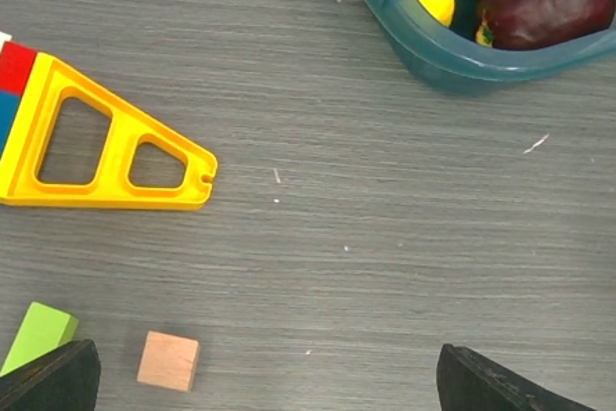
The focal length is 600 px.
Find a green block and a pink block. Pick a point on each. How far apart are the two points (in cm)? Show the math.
Green block: pixel (36, 338), depth: about 34.6 cm
Pink block: pixel (168, 361), depth: about 34.3 cm
Offset across the image: about 7.8 cm
Depth offset = 34.6 - 34.3 = 0.3 cm
Total distance = sqrt(offset across the image^2 + depth offset^2) = sqrt(7.8^2 + 0.3^2) = 7.8 cm
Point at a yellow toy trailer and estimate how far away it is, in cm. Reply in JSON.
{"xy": [64, 133], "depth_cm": 39.6}
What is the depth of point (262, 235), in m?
0.394
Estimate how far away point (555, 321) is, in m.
0.397
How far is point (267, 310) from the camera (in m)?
0.384
